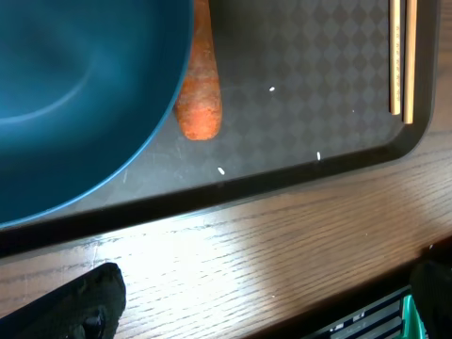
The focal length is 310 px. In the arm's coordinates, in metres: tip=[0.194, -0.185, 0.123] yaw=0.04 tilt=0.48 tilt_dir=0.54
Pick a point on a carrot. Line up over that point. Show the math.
Carrot: at (200, 99)
Going straight down, the gripper lands at: (185, 179)
Offset right in the image: about 0.006 m
Offset up in the image: about 0.054 m
Image right, in the arm's axes = (cos(yaw), sin(yaw)) = (cos(0.04), sin(0.04)) = (0.999, 0.040)
Image up, in the arm's axes = (-sin(yaw), cos(yaw)) = (-0.040, 0.999)
Move = offset right * image right + offset up * image up = 0.006 * (0.999, 0.040) + 0.054 * (-0.040, 0.999) = (0.004, 0.054) m
Goal = tip + move = (0.194, -0.185) + (0.004, 0.054) = (0.198, -0.131) m
Distance to move = sqrt(0.004^2 + 0.054^2) = 0.054 m
Already lined up (within 0.02 m)? 0.054 >= 0.02, so no
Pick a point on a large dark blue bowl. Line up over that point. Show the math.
Large dark blue bowl: at (73, 62)
Going straight down, the gripper lands at: (185, 179)
Offset right in the image: about -0.058 m
Offset up in the image: about 0.073 m
Image right, in the arm's axes = (cos(yaw), sin(yaw)) = (cos(0.04), sin(0.04)) = (0.999, 0.040)
Image up, in the arm's axes = (-sin(yaw), cos(yaw)) = (-0.040, 0.999)
Move = offset right * image right + offset up * image up = -0.058 * (0.999, 0.040) + 0.073 * (-0.040, 0.999) = (-0.061, 0.071) m
Goal = tip + move = (0.194, -0.185) + (-0.061, 0.071) = (0.133, -0.114) m
Distance to move = sqrt((-0.061)^2 + 0.071^2) = 0.094 m
Already lined up (within 0.02 m)? 0.094 >= 0.02, so no
